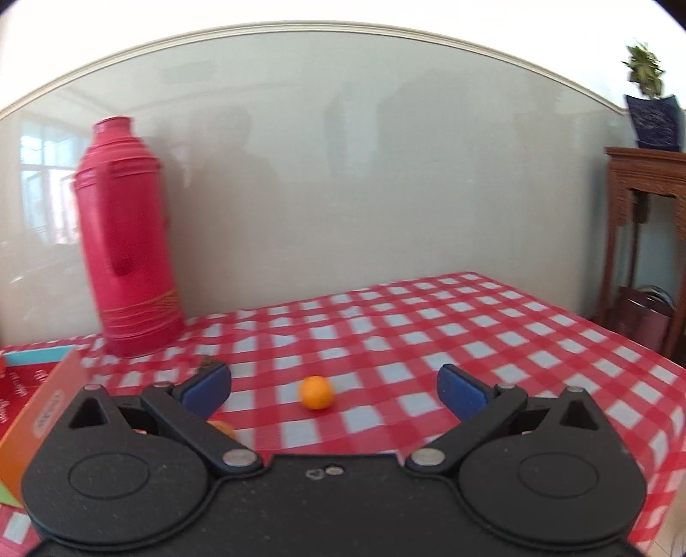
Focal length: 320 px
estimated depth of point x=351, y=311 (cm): 50
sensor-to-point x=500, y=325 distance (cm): 40
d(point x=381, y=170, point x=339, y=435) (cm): 49
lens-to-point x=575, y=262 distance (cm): 78
